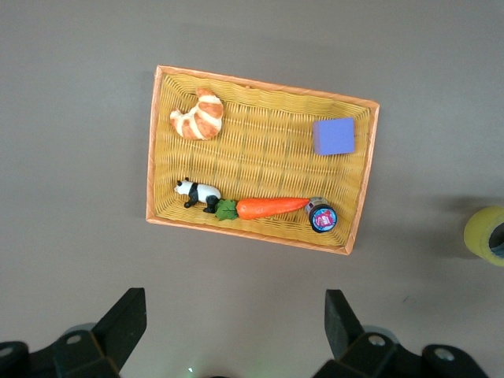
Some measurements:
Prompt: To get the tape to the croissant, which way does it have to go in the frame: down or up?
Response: up

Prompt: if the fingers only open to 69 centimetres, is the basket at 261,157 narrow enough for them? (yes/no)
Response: Yes

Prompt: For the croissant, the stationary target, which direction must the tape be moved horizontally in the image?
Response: left

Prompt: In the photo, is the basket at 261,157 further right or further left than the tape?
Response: left

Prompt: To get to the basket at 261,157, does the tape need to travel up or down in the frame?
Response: up

